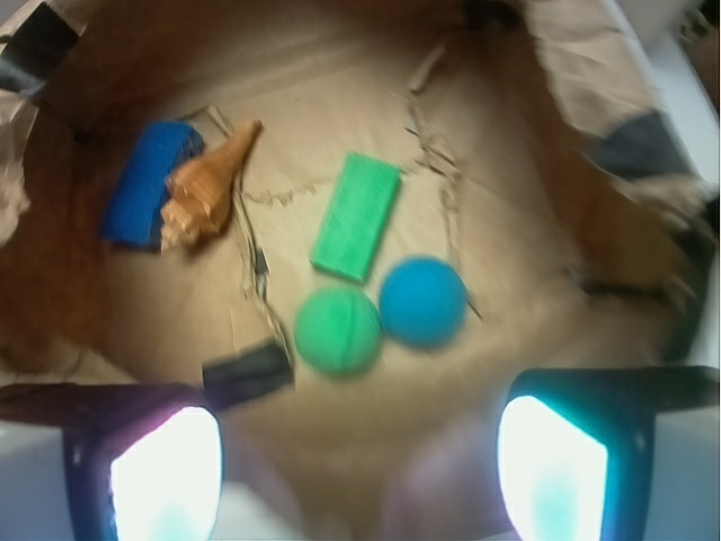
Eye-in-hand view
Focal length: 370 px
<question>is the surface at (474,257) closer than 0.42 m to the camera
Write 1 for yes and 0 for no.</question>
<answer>1</answer>
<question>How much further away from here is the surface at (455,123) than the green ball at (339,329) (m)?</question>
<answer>0.03 m</answer>
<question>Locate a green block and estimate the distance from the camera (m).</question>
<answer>(357,215), 0.19 m</answer>
